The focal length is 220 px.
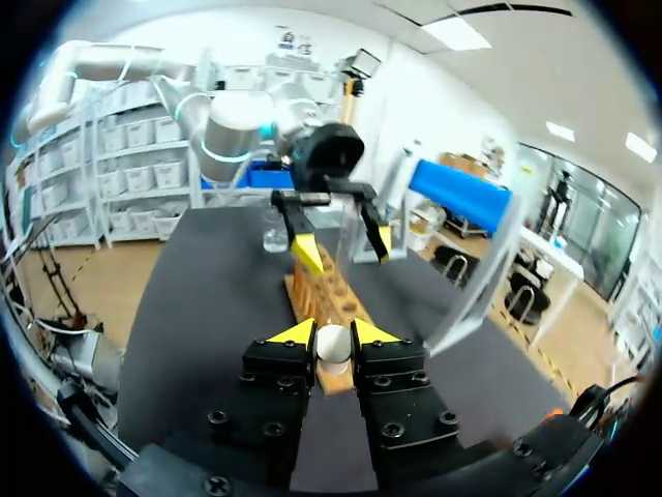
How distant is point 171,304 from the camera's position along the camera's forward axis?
0.296 meters

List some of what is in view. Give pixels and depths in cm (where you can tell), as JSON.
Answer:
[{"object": "rack", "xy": [326, 300], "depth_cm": 28.5}, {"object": "glass beaker", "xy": [274, 234]}, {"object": "blue-topped pipette stand", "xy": [460, 192], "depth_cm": 30.6}, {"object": "small white stopper", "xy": [333, 345]}]

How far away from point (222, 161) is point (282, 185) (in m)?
1.554

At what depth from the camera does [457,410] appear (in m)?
0.204

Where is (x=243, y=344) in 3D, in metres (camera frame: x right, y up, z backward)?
(-0.136, -0.151, -0.277)

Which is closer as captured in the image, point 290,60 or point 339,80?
point 339,80

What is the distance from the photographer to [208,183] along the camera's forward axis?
5.185ft

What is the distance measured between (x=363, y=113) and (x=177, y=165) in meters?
2.097

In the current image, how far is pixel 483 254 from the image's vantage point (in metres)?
2.599

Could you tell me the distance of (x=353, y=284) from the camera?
0.452 m

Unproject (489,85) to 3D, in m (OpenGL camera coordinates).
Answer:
(2.526, 2.563, -2.182)

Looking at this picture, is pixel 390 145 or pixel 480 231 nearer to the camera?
pixel 390 145

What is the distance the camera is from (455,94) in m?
2.572

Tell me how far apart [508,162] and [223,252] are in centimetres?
595.8

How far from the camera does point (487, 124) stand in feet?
10.170

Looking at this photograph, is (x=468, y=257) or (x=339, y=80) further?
(x=339, y=80)

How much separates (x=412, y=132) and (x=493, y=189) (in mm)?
2944

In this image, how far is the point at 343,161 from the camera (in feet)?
0.805
